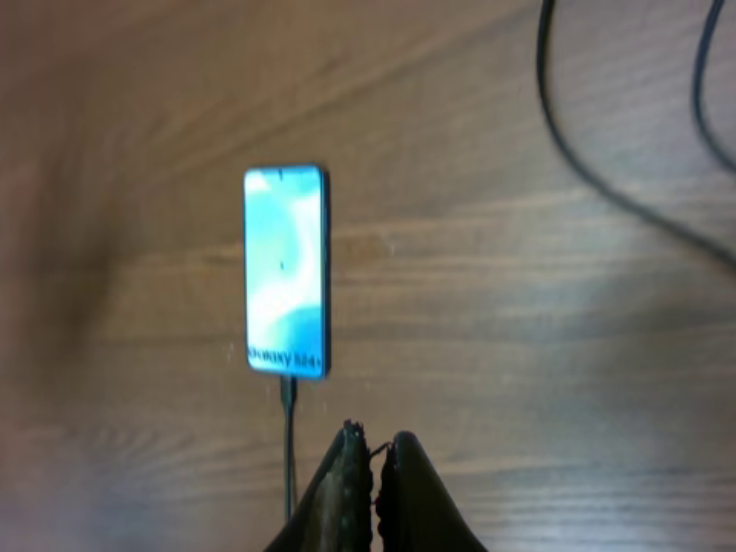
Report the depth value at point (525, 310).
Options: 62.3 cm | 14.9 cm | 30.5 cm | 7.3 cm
30.5 cm
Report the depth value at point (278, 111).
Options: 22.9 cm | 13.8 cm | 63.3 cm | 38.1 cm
38.1 cm
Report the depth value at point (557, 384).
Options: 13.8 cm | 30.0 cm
30.0 cm
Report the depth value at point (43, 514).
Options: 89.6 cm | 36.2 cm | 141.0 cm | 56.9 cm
56.9 cm
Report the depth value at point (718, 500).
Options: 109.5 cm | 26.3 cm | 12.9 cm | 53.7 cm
26.3 cm
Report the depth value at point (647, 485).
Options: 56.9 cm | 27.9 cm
27.9 cm
